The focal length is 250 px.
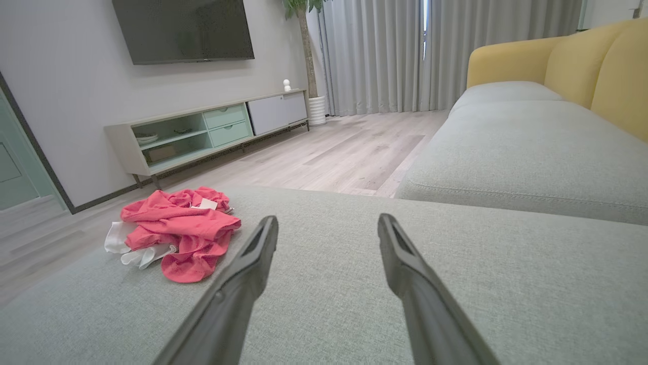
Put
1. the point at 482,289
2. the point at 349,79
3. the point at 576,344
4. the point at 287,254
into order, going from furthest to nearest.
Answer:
the point at 349,79, the point at 287,254, the point at 482,289, the point at 576,344

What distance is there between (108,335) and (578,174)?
2.478 feet

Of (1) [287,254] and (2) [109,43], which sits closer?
(1) [287,254]

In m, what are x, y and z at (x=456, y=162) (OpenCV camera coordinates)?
(0.309, -0.092, 0.581)

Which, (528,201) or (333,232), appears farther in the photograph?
(528,201)

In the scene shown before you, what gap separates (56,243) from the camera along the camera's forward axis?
4.275ft

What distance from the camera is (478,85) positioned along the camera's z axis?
204.7 cm

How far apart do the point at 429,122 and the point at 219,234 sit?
2.748 meters

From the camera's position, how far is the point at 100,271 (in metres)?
0.358

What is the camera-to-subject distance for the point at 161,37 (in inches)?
72.07

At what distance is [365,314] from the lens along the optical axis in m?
0.218

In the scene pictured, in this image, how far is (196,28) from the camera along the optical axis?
80.28 inches

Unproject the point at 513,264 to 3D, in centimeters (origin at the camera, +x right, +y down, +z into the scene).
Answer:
(18.7, 6.1, 24.3)

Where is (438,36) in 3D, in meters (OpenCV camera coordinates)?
(1.352, -1.966, 2.900)

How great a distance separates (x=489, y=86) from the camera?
1887 mm

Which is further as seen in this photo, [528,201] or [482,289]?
[528,201]

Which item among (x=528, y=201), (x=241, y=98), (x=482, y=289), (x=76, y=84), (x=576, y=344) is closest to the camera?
(x=576, y=344)

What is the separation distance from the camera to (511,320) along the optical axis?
191mm

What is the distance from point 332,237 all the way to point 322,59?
4019 millimetres

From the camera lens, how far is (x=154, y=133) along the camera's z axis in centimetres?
184.2

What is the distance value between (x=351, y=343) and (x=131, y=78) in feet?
7.753

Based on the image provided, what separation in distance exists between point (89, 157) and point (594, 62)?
9.503 ft

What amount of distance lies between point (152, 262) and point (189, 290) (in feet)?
0.323
